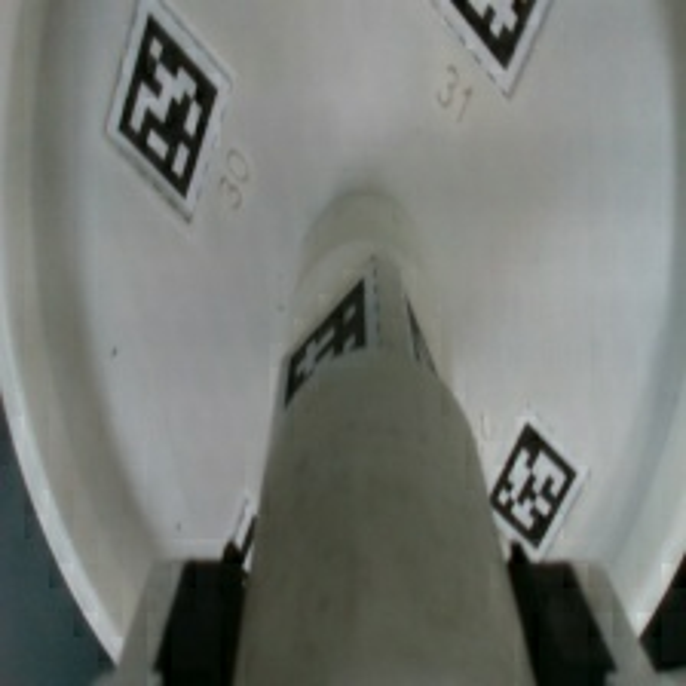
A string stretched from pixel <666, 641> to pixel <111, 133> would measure 8.0 inches.
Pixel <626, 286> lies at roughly 5.4 inches from the camera.
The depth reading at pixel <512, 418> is 5.8 inches.
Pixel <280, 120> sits 5.1 inches from the camera.
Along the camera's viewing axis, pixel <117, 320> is 5.7 inches out.
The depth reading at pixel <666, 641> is 6.7 inches.
